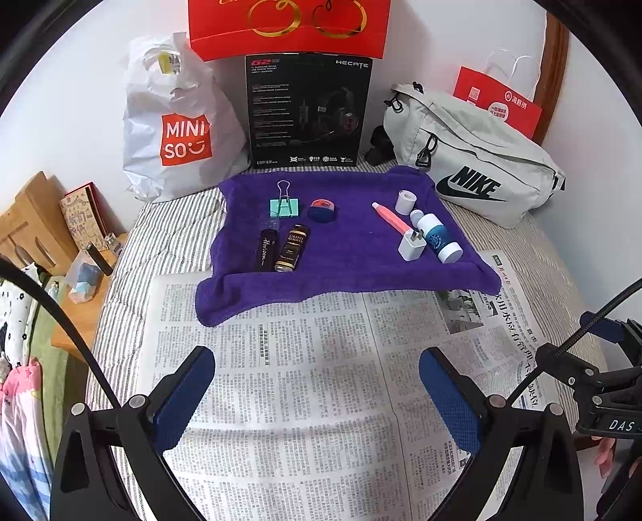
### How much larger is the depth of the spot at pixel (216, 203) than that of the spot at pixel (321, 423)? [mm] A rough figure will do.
184 mm

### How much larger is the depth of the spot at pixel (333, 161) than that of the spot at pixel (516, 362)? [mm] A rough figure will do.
227 mm

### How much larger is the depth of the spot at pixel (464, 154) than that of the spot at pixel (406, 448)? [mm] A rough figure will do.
155 mm

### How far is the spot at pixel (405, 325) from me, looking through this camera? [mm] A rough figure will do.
268 mm

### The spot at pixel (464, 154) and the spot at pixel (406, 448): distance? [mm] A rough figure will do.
446 mm

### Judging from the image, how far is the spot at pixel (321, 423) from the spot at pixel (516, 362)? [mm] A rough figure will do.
256 mm

